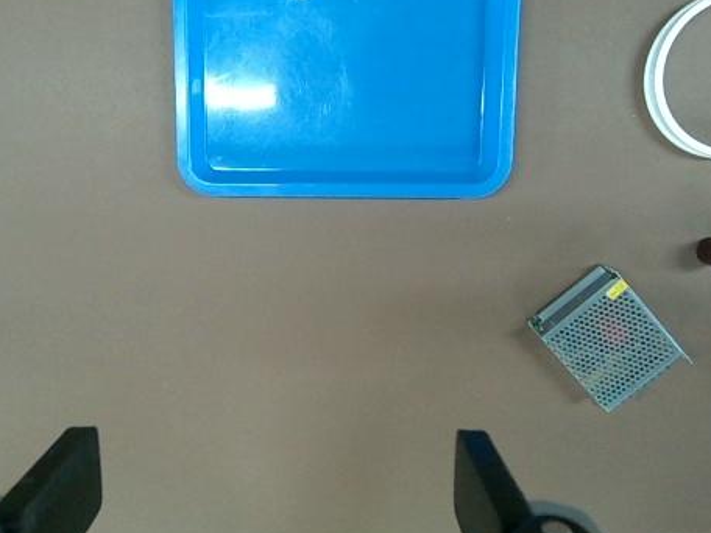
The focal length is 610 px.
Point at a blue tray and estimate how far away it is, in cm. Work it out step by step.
Position in the image: (346, 45)
Opposite edges: (175, 56), (516, 56)
Span in the image = 516 - 175 = 341 px
Real span ~ 33.3 cm
Distance from the camera = focal length * real span / span in the image = 610 * 33.3 / 341 = 59.6 cm
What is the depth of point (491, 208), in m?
0.632
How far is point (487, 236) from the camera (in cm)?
63.7
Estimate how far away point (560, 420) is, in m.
0.666
